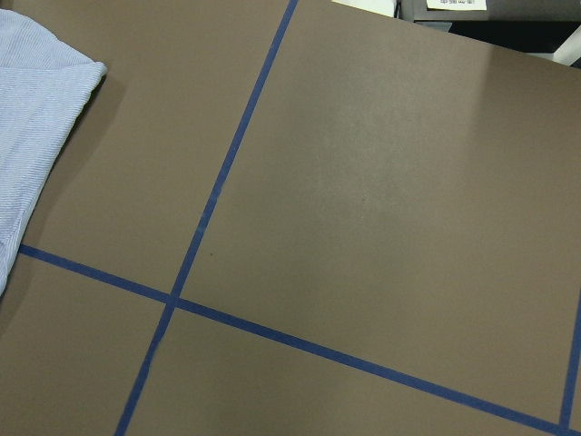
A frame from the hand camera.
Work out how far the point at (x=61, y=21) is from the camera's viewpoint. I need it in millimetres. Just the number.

515

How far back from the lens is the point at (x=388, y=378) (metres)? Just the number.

0.411

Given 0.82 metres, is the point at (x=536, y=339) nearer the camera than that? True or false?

True

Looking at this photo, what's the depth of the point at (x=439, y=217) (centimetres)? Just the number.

45.2

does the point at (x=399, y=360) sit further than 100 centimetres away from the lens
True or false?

False

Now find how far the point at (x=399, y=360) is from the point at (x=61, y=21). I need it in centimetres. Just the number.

55.6

